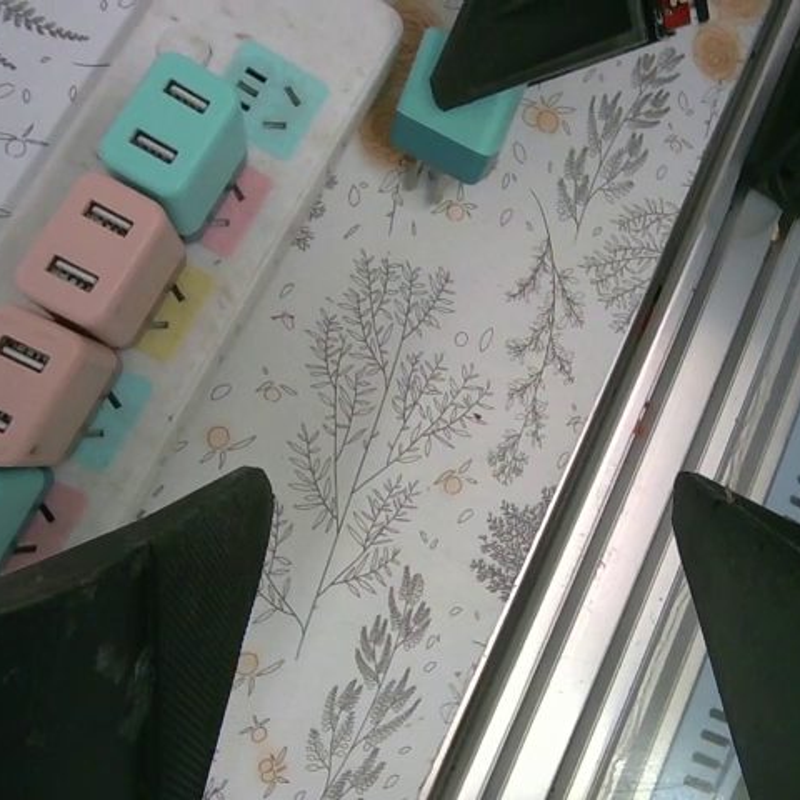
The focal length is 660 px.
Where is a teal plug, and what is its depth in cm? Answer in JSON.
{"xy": [175, 142], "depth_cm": 18.4}
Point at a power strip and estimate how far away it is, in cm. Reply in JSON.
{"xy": [334, 45], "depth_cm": 24.3}
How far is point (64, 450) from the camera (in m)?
0.20
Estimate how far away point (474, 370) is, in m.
0.28
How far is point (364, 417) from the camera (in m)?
0.27
